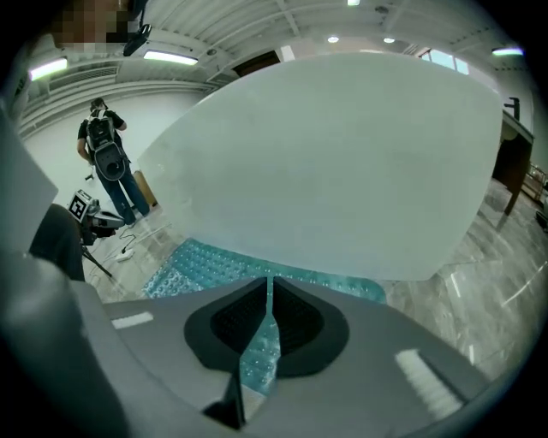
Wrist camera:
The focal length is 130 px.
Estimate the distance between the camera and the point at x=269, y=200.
approximately 36.7 centimetres
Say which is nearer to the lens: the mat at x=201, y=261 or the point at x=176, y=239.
the mat at x=201, y=261
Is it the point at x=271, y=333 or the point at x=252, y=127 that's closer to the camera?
the point at x=252, y=127
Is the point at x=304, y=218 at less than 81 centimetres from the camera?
yes
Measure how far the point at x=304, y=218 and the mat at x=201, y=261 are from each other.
approximately 60.7 centimetres
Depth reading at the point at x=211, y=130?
approximately 29.0 centimetres
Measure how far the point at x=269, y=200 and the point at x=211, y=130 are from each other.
approximately 25.7 centimetres
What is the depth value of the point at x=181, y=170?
approximately 43.1 centimetres
